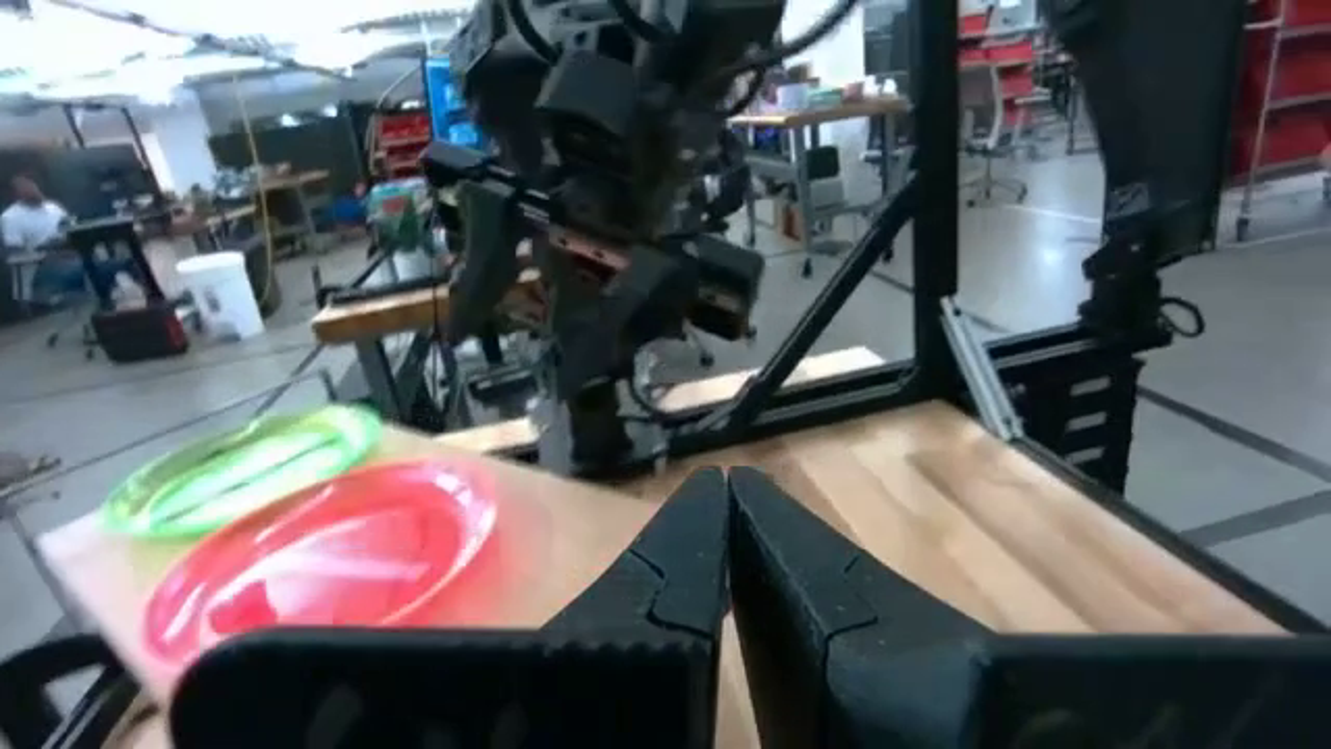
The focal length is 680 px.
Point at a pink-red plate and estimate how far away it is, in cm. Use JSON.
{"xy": [344, 560], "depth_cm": 33.0}
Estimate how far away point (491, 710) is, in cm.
3.4
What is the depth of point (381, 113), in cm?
329.8
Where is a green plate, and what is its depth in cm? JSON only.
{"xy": [223, 477], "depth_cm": 42.5}
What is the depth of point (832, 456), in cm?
64.7
